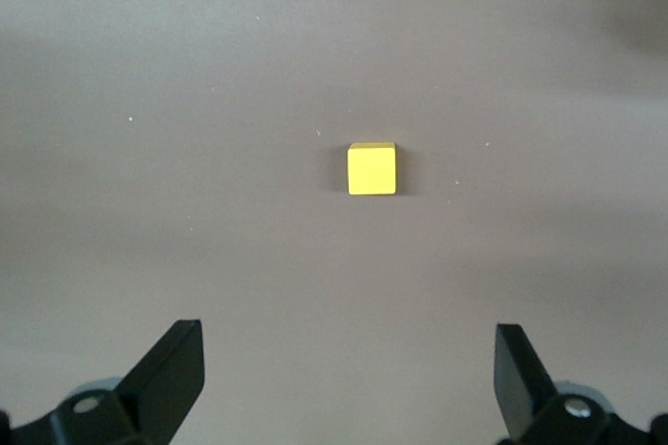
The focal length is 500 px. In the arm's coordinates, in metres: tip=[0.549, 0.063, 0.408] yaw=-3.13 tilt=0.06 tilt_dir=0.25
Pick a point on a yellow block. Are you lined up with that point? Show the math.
Yellow block: at (371, 160)
Spot straight below the gripper: (392, 167)
Gap right in the image ≈ -0.022 m
Gap up in the image ≈ 0.008 m
Image right, in the arm's axes = (cos(yaw), sin(yaw)) = (cos(-3.13), sin(-3.13)) = (-1.000, -0.012)
Image up, in the arm's axes = (-sin(yaw), cos(yaw)) = (0.012, -1.000)
Move = gap right * image right + gap up * image up = -0.022 * (-1.000, -0.012) + 0.008 * (0.012, -1.000) = (0.022, -0.008) m
Goal = tip + move = (0.549, 0.063) + (0.022, -0.008) = (0.571, 0.055) m
Length of the move = sqrt(0.022^2 + (-0.008)^2) = 0.023 m
Lined up (within 0.02 m)? 0.023 >= 0.02, so no
